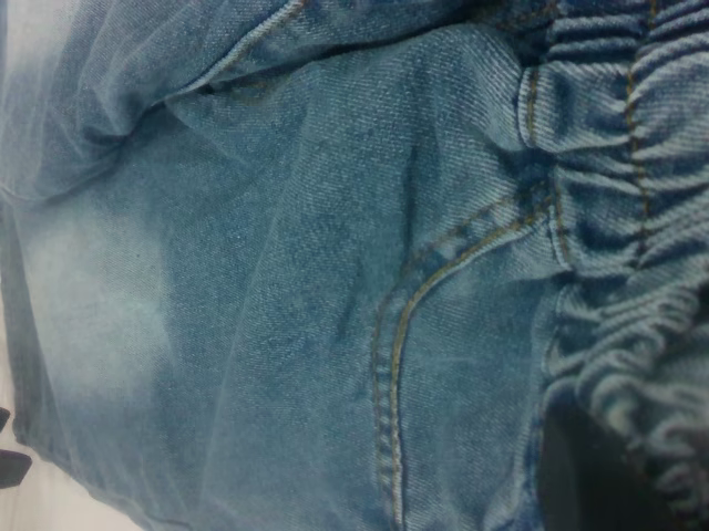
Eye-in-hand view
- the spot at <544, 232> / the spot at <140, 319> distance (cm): 21.4
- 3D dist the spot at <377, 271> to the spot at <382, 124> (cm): 3.9
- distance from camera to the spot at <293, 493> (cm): 22.6
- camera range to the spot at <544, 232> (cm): 14.2
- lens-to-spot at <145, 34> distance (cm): 22.3
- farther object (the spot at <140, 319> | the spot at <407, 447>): spot at <140, 319>
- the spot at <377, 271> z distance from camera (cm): 18.1
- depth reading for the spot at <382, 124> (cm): 16.9
